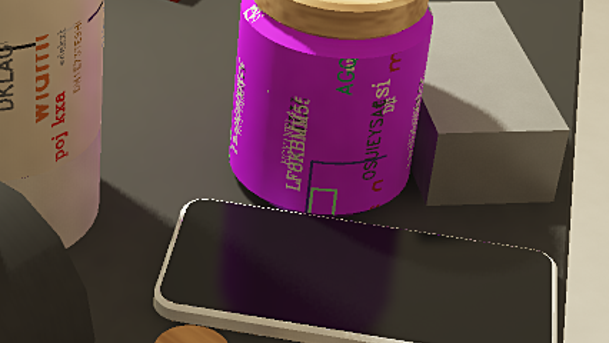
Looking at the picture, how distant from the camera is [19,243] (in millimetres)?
409

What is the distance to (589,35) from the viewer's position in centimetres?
218.8

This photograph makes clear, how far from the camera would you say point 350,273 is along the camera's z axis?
0.594 meters

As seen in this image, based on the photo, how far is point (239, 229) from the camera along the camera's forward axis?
0.610m

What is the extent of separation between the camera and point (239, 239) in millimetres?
605
